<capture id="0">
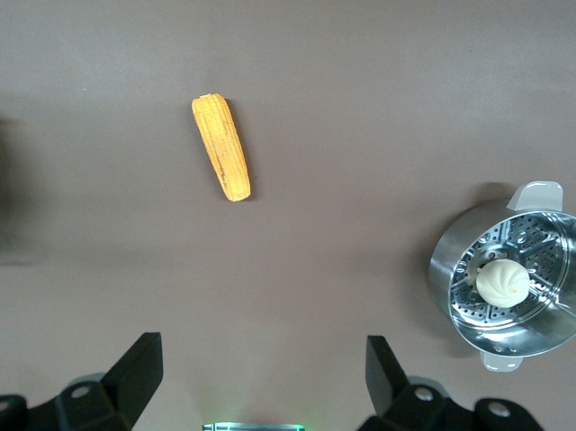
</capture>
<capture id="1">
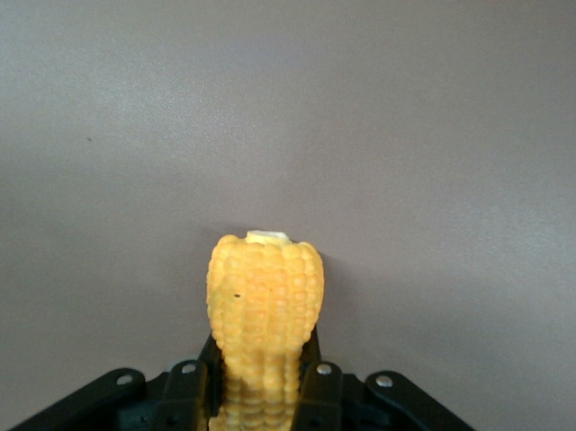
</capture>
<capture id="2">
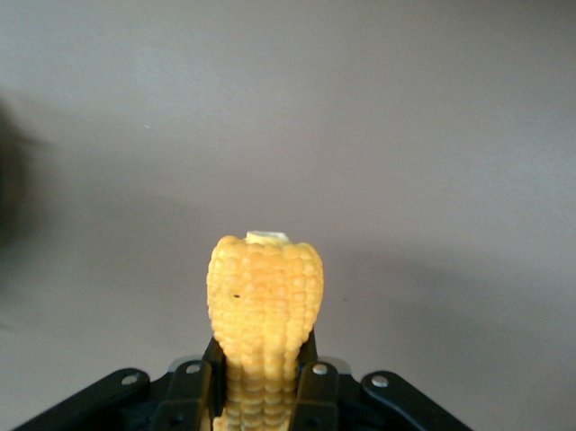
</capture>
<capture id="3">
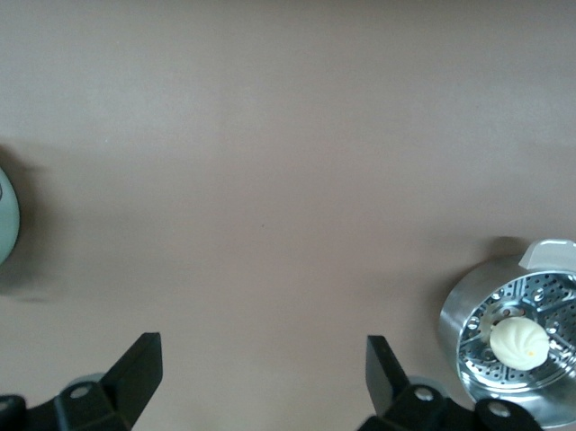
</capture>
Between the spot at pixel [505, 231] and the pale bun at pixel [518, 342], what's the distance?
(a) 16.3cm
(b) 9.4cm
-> (a)
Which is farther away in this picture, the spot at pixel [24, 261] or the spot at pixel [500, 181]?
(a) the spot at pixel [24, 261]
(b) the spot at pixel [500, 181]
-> (a)
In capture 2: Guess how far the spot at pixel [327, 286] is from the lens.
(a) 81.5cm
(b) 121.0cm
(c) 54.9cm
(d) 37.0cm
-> (d)
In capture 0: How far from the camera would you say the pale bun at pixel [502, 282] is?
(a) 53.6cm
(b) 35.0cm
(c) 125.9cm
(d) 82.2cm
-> (a)
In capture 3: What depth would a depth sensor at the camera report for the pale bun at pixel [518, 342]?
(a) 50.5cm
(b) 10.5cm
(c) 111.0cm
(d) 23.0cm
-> (a)
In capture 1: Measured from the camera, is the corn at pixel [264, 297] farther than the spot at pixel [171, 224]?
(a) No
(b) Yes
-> (a)
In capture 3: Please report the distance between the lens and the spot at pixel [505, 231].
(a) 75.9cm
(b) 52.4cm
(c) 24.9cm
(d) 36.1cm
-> (b)
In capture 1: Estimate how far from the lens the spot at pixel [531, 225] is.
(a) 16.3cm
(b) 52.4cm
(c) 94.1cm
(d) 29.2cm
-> (a)
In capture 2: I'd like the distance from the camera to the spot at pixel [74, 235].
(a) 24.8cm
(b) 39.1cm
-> (b)
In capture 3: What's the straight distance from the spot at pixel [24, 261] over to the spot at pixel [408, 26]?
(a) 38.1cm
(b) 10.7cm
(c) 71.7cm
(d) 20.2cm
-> (c)
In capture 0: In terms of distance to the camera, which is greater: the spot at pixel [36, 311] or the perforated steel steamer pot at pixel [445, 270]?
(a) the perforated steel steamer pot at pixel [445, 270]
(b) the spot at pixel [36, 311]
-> (b)
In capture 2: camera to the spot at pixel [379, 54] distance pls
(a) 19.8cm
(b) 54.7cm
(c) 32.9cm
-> (c)
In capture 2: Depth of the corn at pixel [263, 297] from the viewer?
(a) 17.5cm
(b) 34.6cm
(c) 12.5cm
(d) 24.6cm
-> (c)
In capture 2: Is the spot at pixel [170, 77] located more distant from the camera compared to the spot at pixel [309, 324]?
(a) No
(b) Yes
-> (b)
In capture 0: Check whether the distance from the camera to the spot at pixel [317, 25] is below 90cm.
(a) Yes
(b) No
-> (a)
